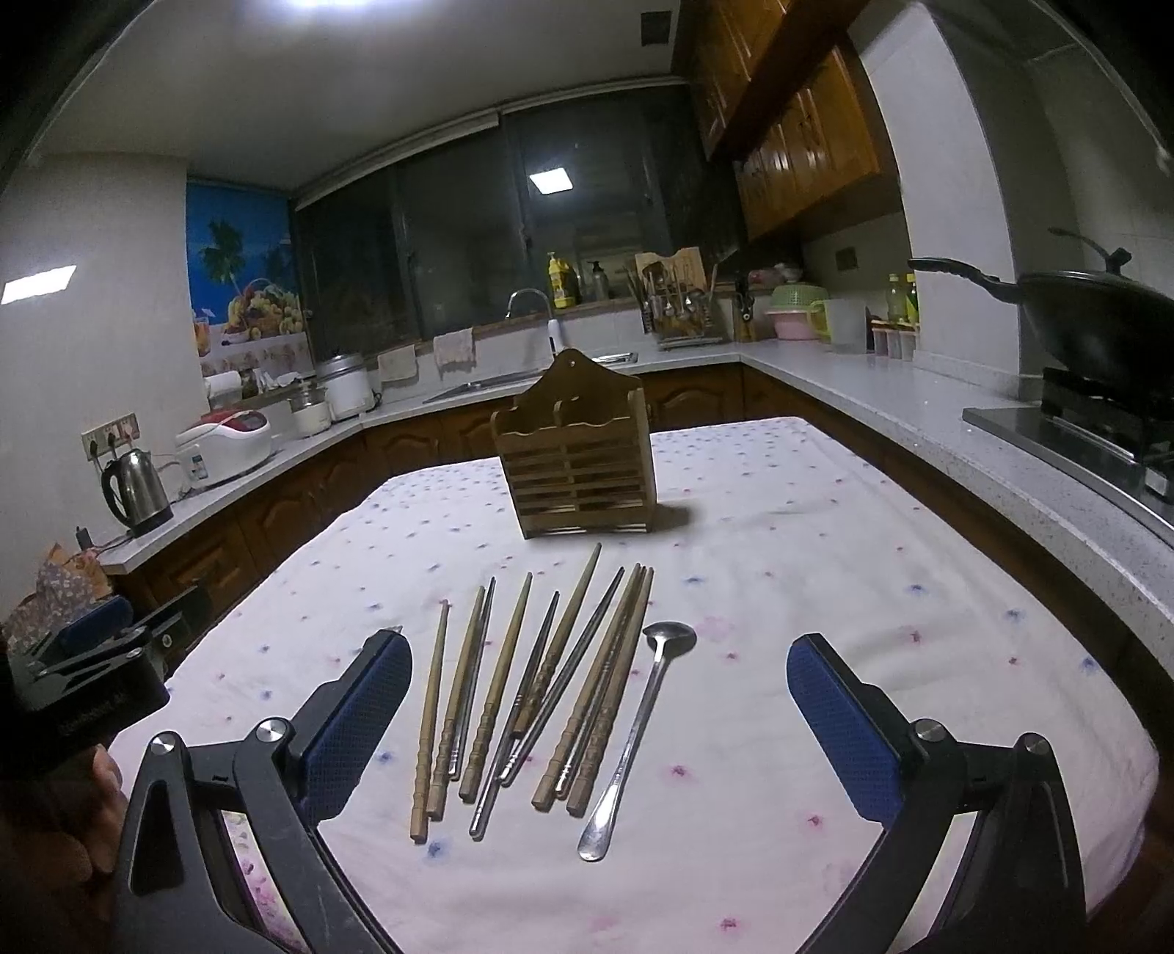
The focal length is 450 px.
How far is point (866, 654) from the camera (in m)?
0.232
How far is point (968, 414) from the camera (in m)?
0.421
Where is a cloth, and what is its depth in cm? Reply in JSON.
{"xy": [739, 839], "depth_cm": 15.2}
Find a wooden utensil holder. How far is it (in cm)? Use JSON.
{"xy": [572, 442], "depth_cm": 42.9}
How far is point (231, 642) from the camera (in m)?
0.349
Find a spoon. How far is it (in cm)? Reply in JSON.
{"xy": [670, 641], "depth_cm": 29.3}
